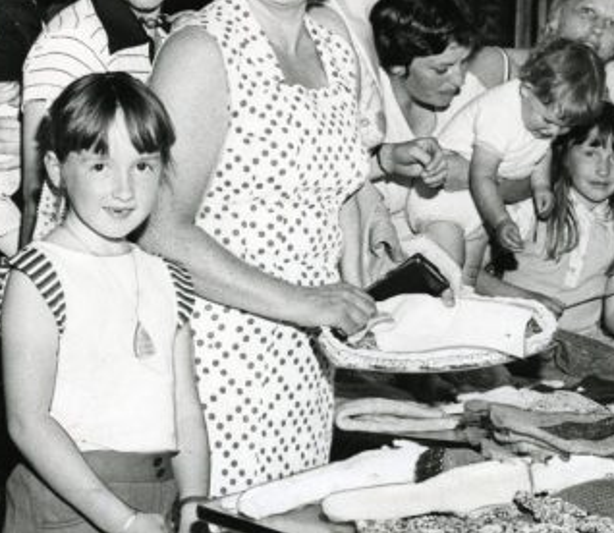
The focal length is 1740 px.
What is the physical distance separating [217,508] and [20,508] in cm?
34

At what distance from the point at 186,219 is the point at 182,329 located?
0.20 m

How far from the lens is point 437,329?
3216 mm

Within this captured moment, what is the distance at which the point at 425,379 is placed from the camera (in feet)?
13.0

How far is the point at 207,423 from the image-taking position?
3.18m

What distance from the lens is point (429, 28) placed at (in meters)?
4.72

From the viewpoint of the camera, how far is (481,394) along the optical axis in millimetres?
3491

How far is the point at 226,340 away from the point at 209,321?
0.05 m

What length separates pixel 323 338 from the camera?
10.2 ft

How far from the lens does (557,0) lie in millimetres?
4879

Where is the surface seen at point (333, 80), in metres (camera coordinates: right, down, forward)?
(0.05, -0.36, 3.35)

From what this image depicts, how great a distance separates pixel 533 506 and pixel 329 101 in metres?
0.99

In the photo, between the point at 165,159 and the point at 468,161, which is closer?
the point at 165,159

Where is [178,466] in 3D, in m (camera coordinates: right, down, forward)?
(-0.22, 0.34, 2.99)

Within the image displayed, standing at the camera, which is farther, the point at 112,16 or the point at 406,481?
the point at 112,16

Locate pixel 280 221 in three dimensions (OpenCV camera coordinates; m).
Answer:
(-0.05, -0.08, 3.19)

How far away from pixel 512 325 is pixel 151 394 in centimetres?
73

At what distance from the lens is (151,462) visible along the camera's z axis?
2898mm

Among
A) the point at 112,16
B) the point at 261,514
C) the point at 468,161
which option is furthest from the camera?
the point at 468,161

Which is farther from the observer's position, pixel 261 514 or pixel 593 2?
pixel 593 2

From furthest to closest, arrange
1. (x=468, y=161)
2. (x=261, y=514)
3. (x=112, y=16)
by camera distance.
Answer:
1. (x=468, y=161)
2. (x=112, y=16)
3. (x=261, y=514)

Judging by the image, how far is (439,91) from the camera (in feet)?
15.8

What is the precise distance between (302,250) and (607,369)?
0.93m
